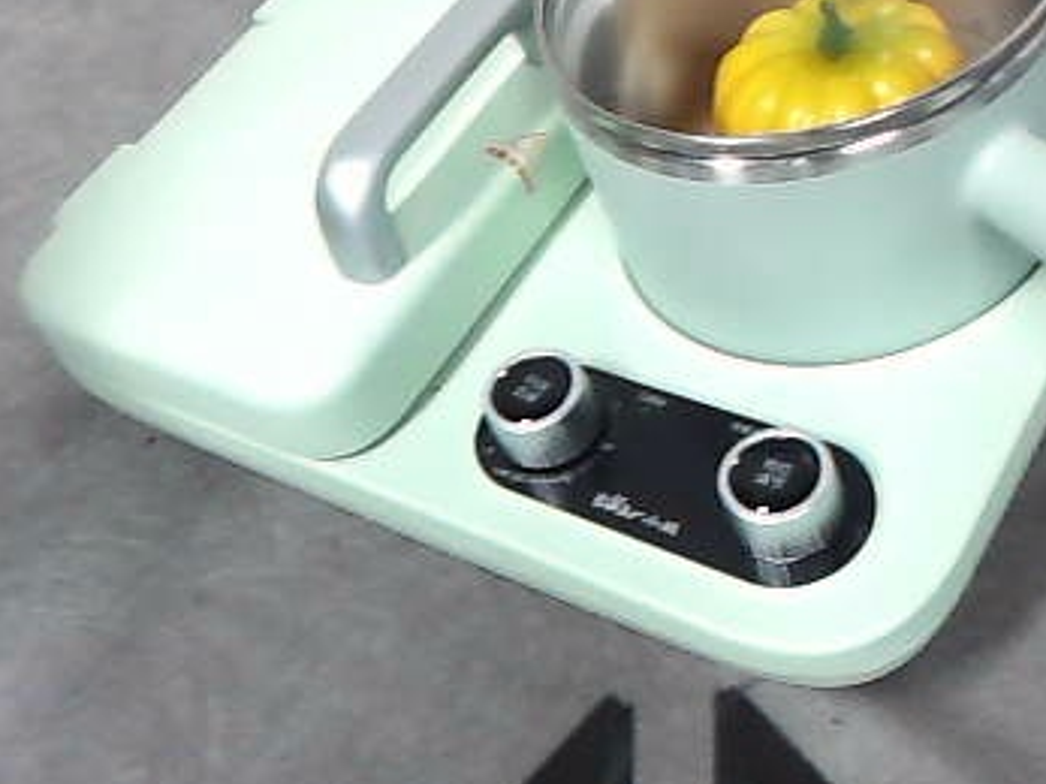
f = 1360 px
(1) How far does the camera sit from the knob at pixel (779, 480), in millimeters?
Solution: About 375 mm.
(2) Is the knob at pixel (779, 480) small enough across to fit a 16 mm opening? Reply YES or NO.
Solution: NO.
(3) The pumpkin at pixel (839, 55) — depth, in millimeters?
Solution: Maybe 424 mm.
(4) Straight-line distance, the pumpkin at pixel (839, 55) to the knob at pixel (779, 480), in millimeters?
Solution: 141 mm or so.
